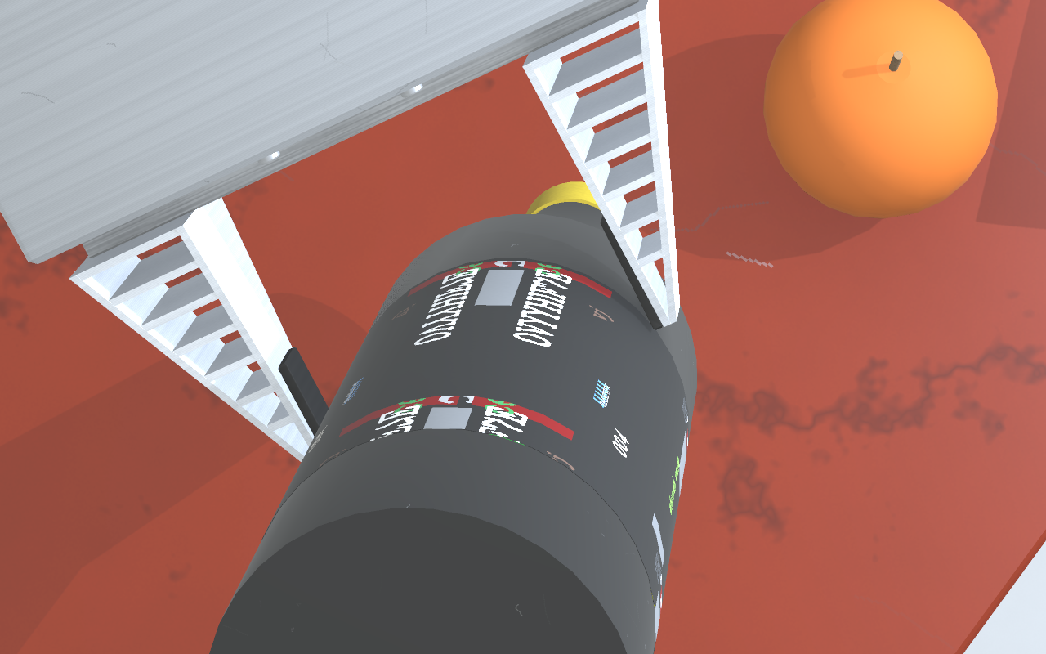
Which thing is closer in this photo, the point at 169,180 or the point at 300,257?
the point at 169,180

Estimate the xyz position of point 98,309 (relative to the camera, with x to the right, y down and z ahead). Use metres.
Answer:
(-0.121, -0.005, 0.863)

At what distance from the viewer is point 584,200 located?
0.79m

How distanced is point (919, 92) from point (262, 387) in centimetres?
24.2

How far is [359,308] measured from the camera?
0.86 m

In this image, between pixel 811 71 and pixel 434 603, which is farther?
pixel 811 71

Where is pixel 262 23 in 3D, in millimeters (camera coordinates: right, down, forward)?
(-53, -62, 622)

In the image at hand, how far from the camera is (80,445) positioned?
85.4cm

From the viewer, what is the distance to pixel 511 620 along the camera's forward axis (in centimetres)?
51.5

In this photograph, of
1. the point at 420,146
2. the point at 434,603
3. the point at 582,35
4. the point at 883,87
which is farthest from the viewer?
the point at 420,146

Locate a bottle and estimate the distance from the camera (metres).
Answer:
(487, 461), 0.535 metres

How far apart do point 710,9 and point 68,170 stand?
0.30 m

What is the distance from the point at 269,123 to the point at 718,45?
28.2cm

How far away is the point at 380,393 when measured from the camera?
0.58m

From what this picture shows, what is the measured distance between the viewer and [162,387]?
858 mm

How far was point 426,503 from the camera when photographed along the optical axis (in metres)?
0.51

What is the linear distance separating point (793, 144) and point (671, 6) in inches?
2.99

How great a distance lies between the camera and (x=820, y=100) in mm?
823
